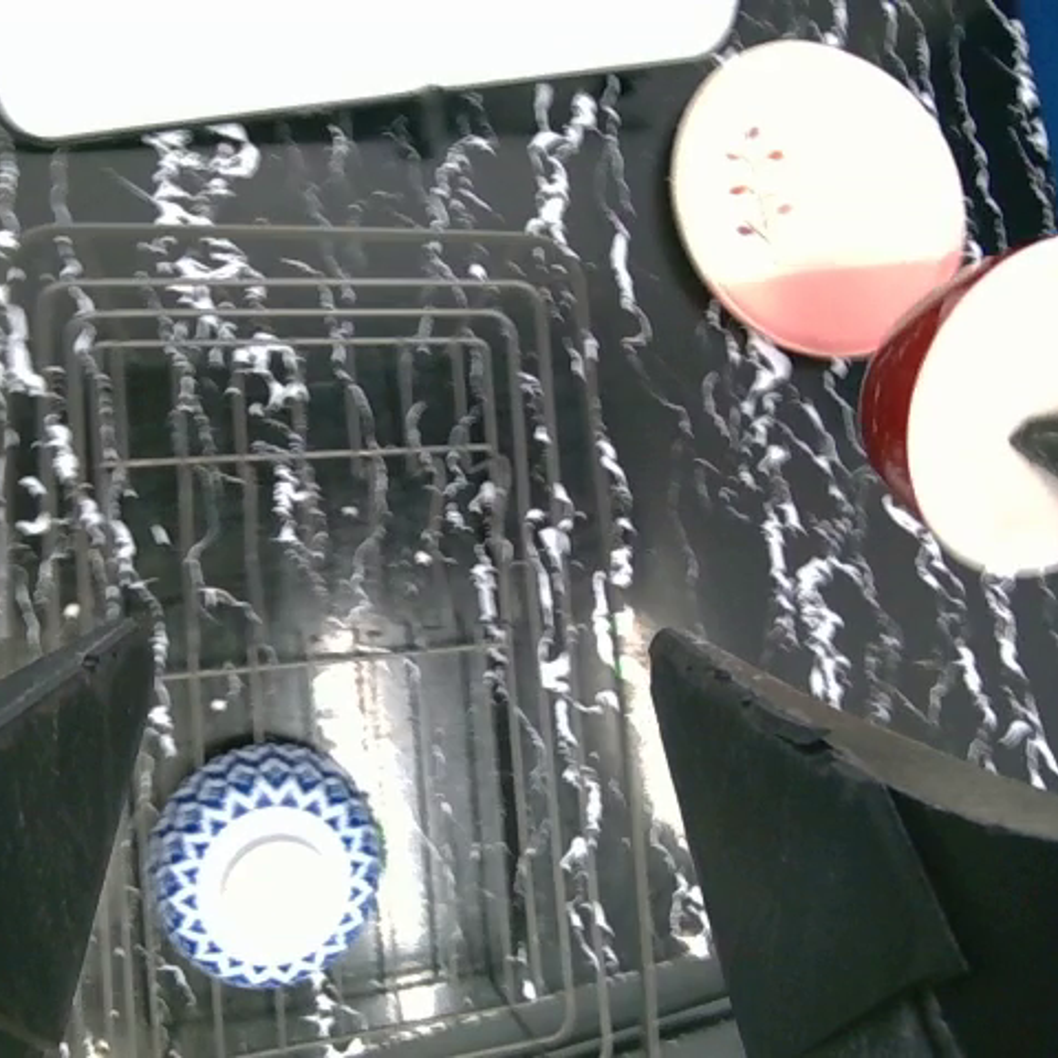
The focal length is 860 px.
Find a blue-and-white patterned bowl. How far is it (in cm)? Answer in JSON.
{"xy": [267, 847], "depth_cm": 37.9}
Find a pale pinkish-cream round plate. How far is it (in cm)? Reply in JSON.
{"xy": [816, 181], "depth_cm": 55.6}
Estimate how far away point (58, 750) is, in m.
0.109
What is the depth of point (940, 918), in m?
0.070
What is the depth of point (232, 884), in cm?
37.7
